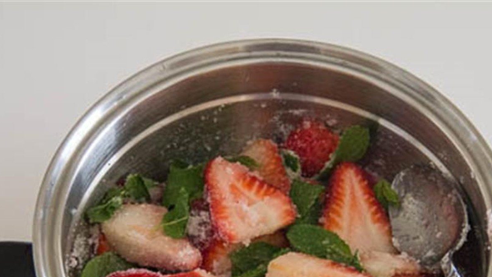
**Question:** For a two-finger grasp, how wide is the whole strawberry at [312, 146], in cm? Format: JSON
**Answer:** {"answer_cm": 2.5}

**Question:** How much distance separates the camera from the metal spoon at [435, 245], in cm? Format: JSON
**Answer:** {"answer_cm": 61.1}

